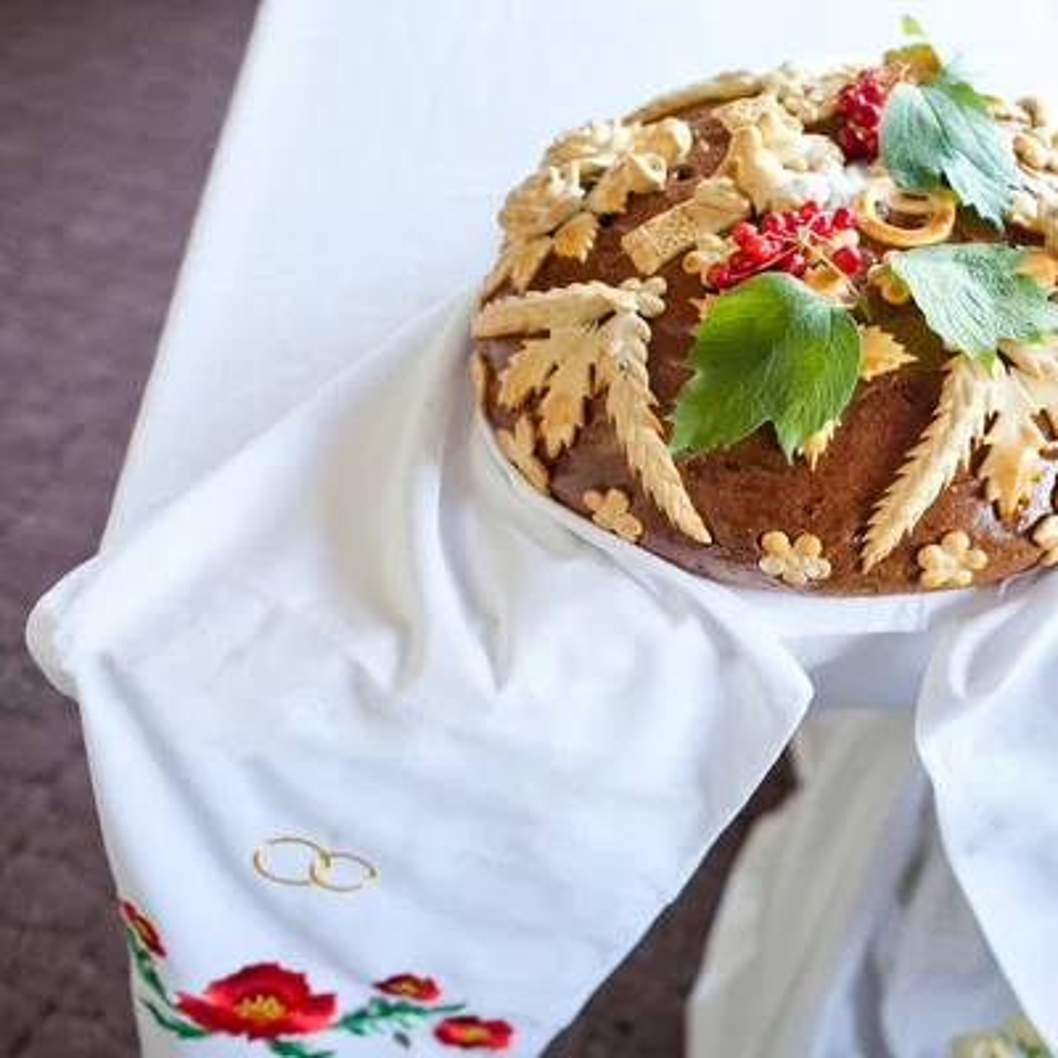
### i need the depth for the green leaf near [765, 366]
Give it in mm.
Looks like 950mm.

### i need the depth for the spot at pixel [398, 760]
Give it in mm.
Looks like 1026mm.

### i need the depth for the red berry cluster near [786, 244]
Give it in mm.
Looks like 992mm.

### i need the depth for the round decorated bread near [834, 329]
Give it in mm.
Looks like 958mm.

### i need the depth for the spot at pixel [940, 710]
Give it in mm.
Looks like 1021mm.

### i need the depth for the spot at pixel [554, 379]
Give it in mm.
Looks like 1007mm.

